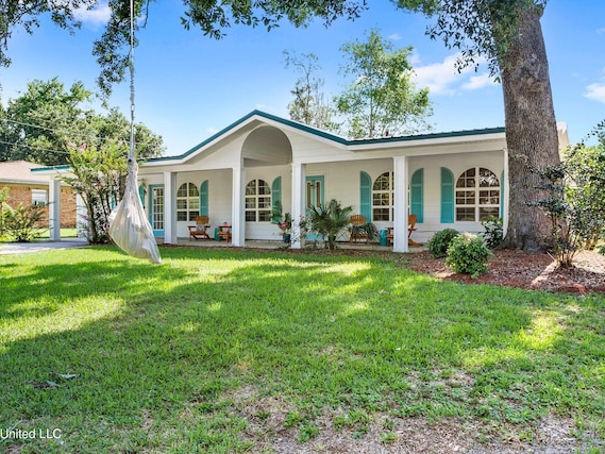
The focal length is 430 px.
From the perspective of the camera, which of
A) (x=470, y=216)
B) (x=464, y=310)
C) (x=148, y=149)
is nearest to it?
(x=464, y=310)

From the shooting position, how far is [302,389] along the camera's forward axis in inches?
121

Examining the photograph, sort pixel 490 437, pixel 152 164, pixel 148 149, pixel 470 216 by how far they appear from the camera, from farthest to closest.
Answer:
pixel 148 149, pixel 152 164, pixel 470 216, pixel 490 437

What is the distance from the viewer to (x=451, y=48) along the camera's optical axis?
25.3 ft

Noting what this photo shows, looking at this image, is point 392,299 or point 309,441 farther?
point 392,299

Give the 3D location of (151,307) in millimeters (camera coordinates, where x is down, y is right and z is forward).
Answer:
(1014, -1894, 5480)

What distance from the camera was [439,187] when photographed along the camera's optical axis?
41.2 ft

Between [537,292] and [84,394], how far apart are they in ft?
17.7

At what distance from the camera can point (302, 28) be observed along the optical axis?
8.52m

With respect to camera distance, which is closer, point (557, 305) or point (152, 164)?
point (557, 305)

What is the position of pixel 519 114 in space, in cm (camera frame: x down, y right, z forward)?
(-228, 439, 871)

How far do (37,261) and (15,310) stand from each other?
5.19 metres

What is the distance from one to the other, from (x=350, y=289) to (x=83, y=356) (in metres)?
3.51

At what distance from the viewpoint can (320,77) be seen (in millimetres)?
28578

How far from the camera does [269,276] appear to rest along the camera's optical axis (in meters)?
7.34

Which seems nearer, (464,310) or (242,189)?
(464,310)

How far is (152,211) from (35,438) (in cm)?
1575

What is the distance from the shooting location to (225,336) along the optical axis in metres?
4.26

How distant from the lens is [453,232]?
29.1ft

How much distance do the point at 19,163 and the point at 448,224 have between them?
2479 cm

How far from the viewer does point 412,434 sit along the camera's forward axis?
2.51 meters

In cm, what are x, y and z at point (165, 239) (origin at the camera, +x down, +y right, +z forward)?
(43, -461, 1466)

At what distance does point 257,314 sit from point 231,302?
0.71 meters
